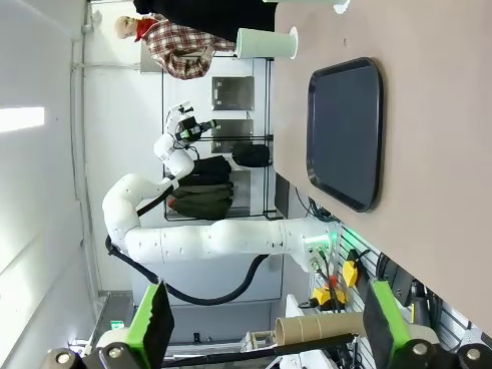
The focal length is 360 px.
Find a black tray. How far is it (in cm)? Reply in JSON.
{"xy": [347, 90], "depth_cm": 65.7}
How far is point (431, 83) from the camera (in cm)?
41.2
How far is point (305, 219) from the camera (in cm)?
116.3
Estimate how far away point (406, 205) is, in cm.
48.8
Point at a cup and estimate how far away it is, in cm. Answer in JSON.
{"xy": [255, 43], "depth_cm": 92.5}
